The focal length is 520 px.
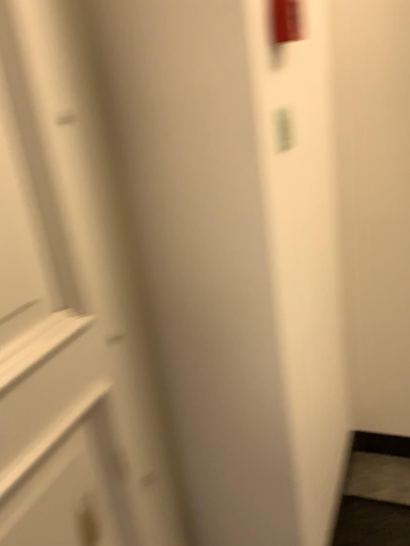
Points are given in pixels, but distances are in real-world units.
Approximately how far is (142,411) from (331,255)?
752 millimetres

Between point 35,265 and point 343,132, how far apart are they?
1.15m

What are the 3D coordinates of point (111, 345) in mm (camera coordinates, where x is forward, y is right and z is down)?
(983, -177, 138)

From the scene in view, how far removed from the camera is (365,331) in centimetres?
181

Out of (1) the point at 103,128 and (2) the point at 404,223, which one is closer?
(1) the point at 103,128

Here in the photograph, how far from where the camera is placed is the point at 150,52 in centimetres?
93

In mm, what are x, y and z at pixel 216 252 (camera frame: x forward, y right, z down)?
(1049, 23, -41)

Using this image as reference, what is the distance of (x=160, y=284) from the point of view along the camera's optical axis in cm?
112

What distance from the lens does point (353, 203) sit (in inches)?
65.7

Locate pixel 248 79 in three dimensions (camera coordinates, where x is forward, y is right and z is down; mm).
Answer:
(897, 75, -339)

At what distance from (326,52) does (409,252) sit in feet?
2.21

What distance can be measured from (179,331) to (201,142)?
0.42m

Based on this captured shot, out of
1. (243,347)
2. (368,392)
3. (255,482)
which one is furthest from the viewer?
(368,392)

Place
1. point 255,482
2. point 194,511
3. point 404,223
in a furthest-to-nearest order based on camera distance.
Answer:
point 404,223
point 194,511
point 255,482

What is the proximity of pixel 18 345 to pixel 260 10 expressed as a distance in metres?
0.69

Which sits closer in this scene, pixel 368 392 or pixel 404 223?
pixel 404 223

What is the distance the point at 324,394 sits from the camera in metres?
1.41

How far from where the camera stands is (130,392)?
1044 millimetres

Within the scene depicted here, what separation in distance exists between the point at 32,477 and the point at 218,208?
0.57m

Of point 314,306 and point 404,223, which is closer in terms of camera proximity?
point 314,306

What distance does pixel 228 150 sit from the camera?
98 cm

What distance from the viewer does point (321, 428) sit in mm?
1392

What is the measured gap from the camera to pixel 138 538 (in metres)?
1.10
